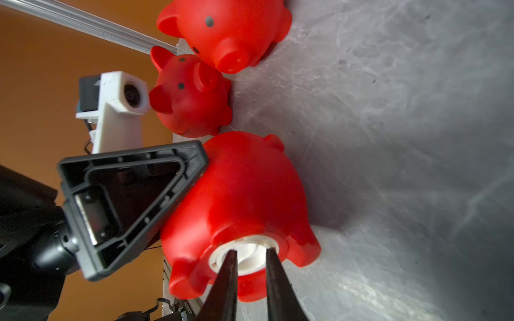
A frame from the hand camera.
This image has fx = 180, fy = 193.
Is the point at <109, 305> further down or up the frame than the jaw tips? down
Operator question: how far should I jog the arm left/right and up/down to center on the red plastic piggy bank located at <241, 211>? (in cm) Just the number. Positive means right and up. (-0.6, 2.4)
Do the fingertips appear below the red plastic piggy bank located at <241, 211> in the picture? yes
